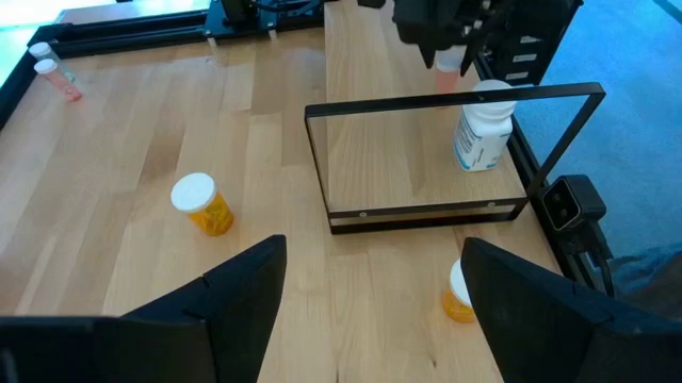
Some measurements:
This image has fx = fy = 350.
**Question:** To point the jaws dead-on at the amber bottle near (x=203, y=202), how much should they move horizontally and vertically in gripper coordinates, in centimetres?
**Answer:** left 15.0 centimetres, down 6.8 centimetres

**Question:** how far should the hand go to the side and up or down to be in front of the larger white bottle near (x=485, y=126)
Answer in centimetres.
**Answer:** right 11.7 centimetres, up 0.8 centimetres

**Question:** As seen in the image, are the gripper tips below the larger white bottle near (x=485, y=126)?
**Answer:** yes

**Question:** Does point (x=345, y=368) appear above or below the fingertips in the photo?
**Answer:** below

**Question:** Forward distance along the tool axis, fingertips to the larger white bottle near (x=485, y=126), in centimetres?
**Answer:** 21.7 centimetres

